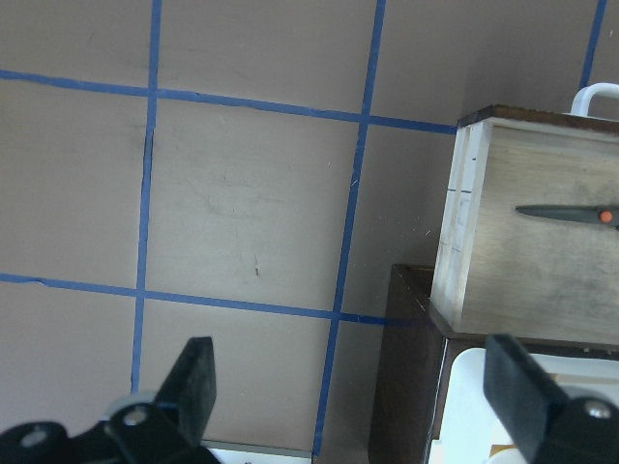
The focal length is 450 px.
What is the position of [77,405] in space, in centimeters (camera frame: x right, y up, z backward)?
(-30.4, -22.2, -57.3)

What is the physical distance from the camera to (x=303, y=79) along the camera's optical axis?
0.504 m

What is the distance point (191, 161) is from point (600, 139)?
0.403 metres

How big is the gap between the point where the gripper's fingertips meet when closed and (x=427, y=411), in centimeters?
23.6

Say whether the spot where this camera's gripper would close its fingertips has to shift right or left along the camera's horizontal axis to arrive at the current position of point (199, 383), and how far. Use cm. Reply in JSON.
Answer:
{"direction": "left", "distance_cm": 4.4}

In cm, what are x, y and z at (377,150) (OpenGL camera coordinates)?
(6.9, 9.2, -51.9)

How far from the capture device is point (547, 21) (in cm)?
49.6

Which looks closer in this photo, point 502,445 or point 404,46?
point 502,445

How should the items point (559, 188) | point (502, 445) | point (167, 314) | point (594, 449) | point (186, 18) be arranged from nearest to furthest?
point (594, 449) < point (502, 445) < point (559, 188) < point (186, 18) < point (167, 314)

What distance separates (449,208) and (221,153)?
26.3cm

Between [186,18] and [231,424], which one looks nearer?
[186,18]

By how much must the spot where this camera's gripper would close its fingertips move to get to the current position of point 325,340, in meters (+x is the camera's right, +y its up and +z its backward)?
(-0.001, -0.098, -0.401)

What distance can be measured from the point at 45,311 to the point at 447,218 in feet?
1.583

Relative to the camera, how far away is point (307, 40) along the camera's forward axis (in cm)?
49.7

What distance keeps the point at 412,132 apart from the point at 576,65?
197 millimetres

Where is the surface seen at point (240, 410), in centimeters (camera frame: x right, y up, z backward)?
(-9.8, -22.9, -57.6)

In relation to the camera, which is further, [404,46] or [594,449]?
[404,46]

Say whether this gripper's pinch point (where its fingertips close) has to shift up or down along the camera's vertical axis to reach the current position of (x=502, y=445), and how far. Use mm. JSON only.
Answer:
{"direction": "down", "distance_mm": 102}

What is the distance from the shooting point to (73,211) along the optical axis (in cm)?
52.8

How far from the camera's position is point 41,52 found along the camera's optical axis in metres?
0.496

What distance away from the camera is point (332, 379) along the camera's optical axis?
0.570 meters

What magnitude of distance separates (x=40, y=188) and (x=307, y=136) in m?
0.315

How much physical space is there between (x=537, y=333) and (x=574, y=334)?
0.116ft

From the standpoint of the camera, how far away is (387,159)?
521 mm

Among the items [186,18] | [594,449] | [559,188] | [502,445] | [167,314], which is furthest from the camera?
[167,314]

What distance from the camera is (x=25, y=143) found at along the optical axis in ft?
1.684

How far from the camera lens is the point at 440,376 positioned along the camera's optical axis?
0.339 metres
